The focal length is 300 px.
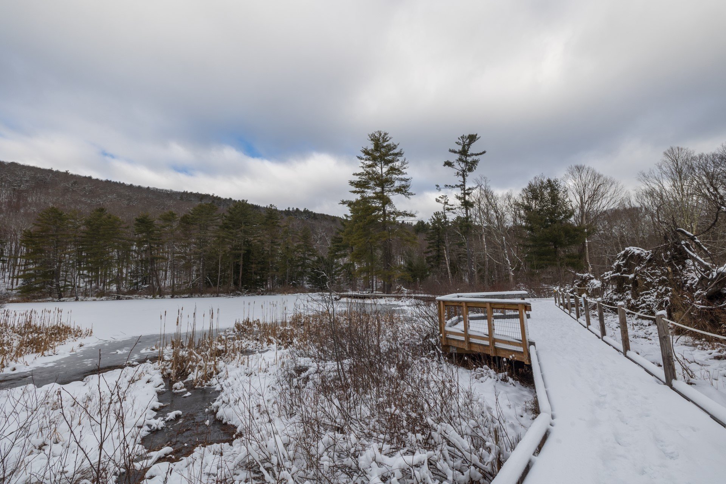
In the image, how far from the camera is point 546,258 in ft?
80.8

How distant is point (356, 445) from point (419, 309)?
22.2ft

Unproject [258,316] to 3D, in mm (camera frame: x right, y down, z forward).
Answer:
(-6529, 4664, 18781)

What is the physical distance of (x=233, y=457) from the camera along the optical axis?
434cm

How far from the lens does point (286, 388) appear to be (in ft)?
22.2

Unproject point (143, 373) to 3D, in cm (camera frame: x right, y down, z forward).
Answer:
(-561, 335, 768)

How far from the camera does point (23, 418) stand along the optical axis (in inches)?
209

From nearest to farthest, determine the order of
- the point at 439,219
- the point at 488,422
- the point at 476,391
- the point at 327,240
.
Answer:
1. the point at 488,422
2. the point at 476,391
3. the point at 439,219
4. the point at 327,240

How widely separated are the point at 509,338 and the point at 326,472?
4783 mm

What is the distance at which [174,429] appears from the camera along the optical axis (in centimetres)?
549

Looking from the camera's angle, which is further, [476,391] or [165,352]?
[165,352]

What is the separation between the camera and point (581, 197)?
27406mm

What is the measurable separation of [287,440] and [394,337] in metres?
4.47

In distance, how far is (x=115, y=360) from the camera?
939cm

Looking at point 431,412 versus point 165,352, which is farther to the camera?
point 165,352

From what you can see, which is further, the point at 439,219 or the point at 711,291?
the point at 439,219

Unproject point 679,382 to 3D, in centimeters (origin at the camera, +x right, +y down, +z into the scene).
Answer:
(431, 192, 410)

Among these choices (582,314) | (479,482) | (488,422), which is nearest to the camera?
(479,482)

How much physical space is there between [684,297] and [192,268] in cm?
5298

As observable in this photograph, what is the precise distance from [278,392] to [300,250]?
36.1 m

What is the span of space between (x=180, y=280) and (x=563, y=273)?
54.9 metres

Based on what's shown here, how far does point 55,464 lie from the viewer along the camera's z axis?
12.7 ft

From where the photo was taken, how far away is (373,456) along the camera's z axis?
3.76m
